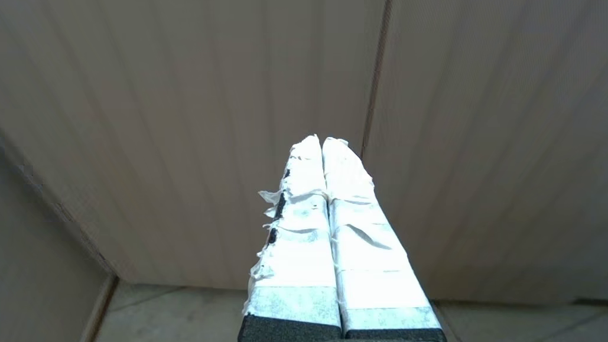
### Determine the distance from the surface at (553, 65) to the surface at (68, 279).
It comes to 75.5 cm.

### The surface at (68, 279) — depth?
Its depth is about 65.2 cm.

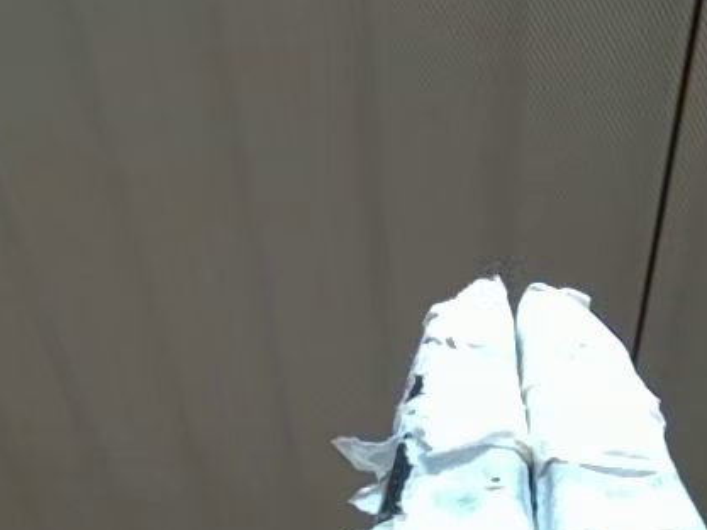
### Determine the distance from the surface at (380, 319) to the surface at (100, 97).
It comes to 13.4 cm.

### The surface at (504, 82) — depth?
Its depth is about 35.7 cm.

